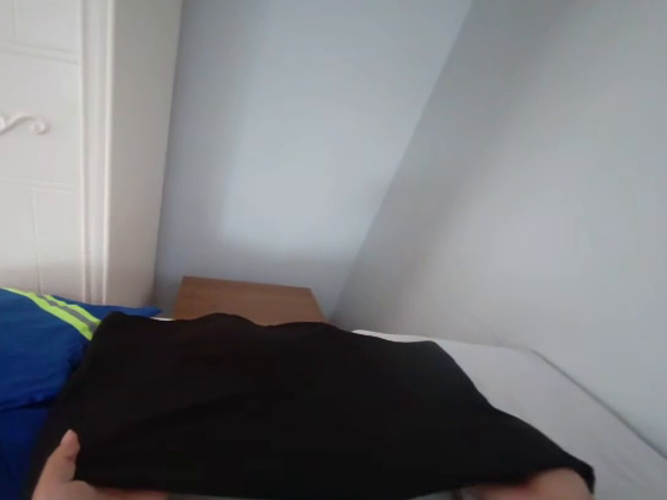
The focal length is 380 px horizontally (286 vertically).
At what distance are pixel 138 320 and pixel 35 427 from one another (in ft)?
0.724

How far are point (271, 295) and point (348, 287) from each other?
0.328 metres

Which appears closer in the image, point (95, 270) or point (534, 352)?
point (95, 270)

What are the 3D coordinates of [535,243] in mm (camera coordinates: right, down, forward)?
(350, -11, 815)

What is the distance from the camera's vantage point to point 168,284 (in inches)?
52.61

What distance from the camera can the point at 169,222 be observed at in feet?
4.227

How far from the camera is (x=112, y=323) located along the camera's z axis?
46.0 centimetres

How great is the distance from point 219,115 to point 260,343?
1.046 metres

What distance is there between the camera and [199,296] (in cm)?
119.5

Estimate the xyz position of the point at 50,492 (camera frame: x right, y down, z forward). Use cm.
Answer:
(-18.0, 21.0, 20.0)

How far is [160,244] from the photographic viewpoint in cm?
128.1

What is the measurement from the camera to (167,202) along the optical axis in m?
1.258

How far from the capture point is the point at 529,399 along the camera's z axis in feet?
1.876

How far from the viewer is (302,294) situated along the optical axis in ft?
4.480

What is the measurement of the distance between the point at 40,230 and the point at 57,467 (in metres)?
0.562

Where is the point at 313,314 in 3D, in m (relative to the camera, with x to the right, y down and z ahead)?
(-0.081, 0.308, 1.363)

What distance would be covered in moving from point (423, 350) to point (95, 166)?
0.654 m

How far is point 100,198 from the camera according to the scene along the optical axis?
0.598 m

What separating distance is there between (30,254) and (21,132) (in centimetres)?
28.7
